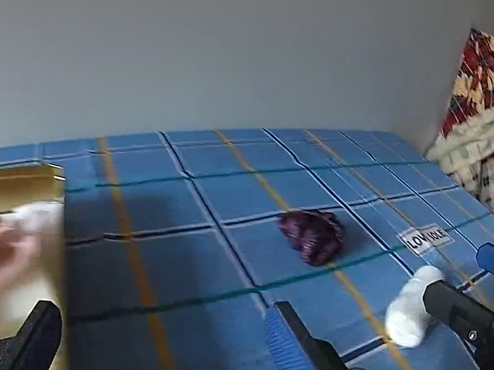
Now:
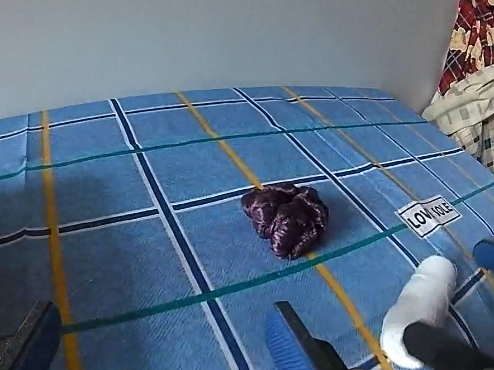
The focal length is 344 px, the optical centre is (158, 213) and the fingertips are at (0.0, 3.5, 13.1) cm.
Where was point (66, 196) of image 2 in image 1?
[135, 210]
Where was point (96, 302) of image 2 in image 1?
[171, 291]
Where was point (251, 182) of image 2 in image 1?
[283, 208]
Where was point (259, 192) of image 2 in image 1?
[290, 215]
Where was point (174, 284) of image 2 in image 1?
[230, 280]
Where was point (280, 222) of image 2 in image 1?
[308, 237]
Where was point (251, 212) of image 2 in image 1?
[285, 230]
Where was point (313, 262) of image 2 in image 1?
[333, 269]
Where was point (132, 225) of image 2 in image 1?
[192, 236]
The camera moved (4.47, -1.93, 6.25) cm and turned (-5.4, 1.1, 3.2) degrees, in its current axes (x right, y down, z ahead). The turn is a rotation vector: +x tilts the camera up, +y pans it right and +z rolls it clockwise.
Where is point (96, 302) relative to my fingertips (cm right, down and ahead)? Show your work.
Match in image 1: (171, 291)
Lens distortion: small
Corrected for the turn = (171, 291) rotated by (5.4, -1.1, -3.2) degrees = (168, 257)
Disparity in x = 168 - 96 = 72 px
Pixels from centre = 168 - 158 = 10 px
Depth = (focal length * move right - pixels from centre * move ahead) / disparity = (344 * 4.47 - 10 * 6.25) / 72 = (1537.68 - 62.5) / 72 = 1475.18 / 72 = 20.5 cm
Right of the camera ≈ -3.9 cm
Down from the camera ≈ 5.5 cm
Offset = (right, down, depth) - fingertips = (-3.9, 5.5, 20.5) - (0.0, 3.5, 13.1) = (-3.9, 2.0, 7.4) cm
Would closing now pinch that exact spot? no
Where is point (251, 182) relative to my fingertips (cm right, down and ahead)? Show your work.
Match in image 1: (283, 208)
Lens distortion: too large to triangulate
Depth ≈ 28.4 cm
Right of the camera ≈ 7.8 cm
Down from the camera ≈ -2.7 cm
Offset = (right, down, depth) - fingertips = (7.8, -2.7, 28.4) - (0.0, 3.5, 13.1) = (7.8, -6.2, 15.3) cm
Would closing now pinch that exact spot? no
